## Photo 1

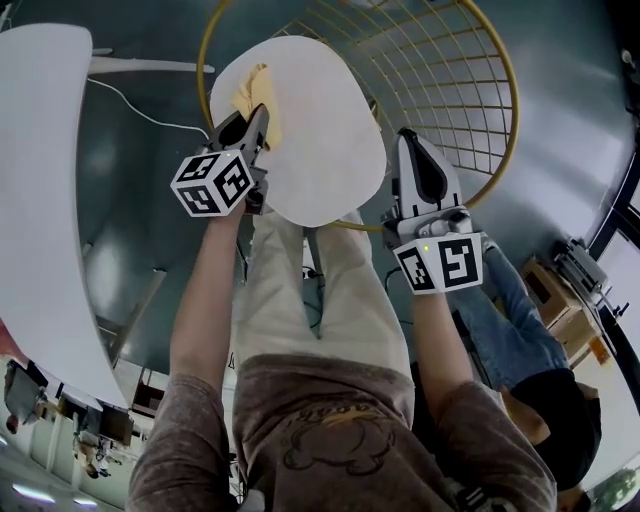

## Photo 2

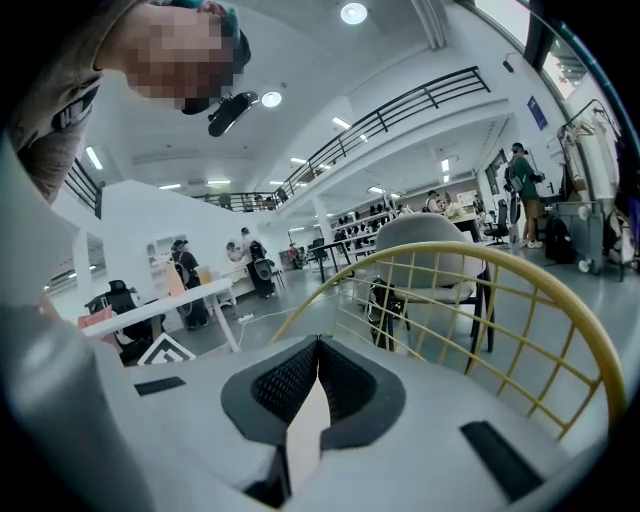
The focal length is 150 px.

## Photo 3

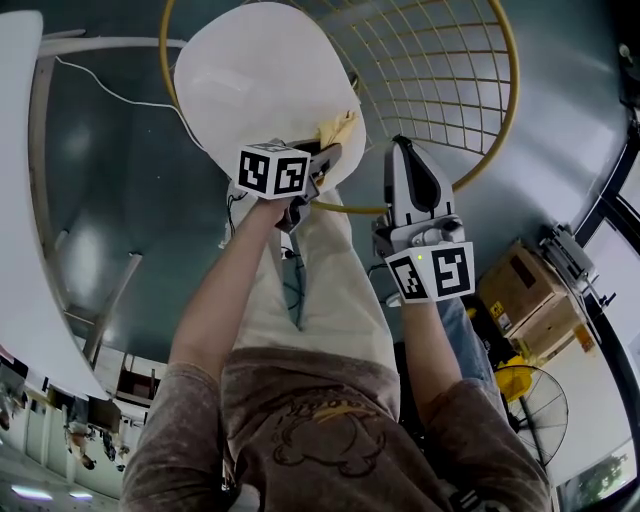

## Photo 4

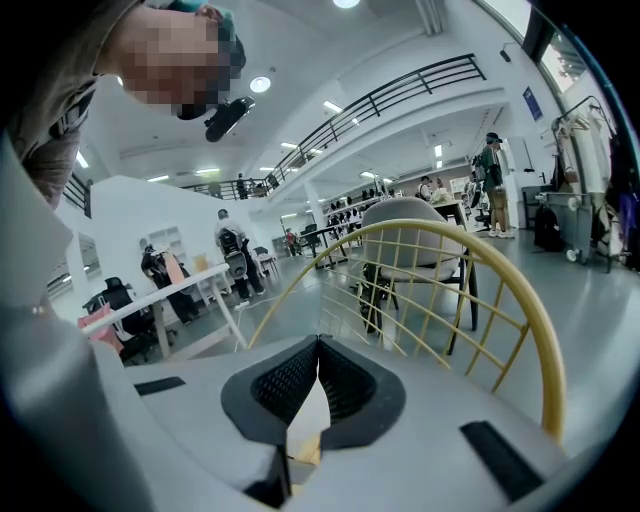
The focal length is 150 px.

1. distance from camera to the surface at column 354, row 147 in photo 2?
About 3.52 meters.
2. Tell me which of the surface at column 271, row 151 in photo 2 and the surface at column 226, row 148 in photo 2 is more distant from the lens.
The surface at column 271, row 151 in photo 2 is farther.
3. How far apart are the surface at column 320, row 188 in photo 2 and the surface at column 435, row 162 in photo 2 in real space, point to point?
Estimated: 3.74 meters.
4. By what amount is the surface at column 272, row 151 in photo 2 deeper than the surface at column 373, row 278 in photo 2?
That's about 3.08 meters.
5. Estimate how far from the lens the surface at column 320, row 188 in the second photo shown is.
The depth is 4.23 meters.
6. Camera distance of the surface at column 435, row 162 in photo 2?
Around 3.51 meters.
